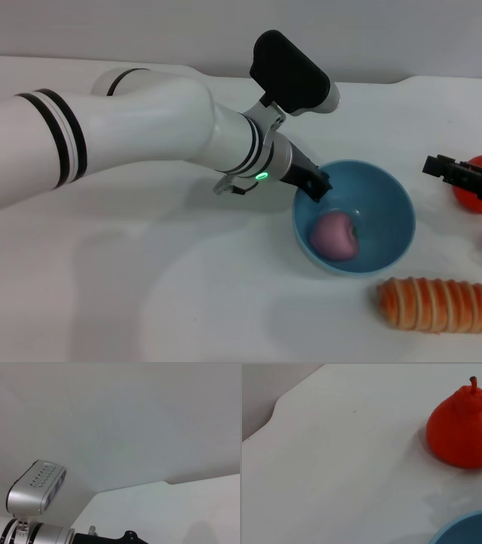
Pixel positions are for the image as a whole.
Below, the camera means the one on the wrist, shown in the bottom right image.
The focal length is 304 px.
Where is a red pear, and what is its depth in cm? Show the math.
Position in the image: (460, 428)
Opposite edges: (458, 390), (458, 467)
Apparent span = 467 - 390 = 77 px
Actual span ≈ 8.0 cm
Distance = focal length × actual span / apparent span = 304 × 8.0 / 77 = 31.6 cm
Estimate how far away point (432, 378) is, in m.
0.444
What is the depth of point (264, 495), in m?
0.314
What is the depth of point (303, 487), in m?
0.320
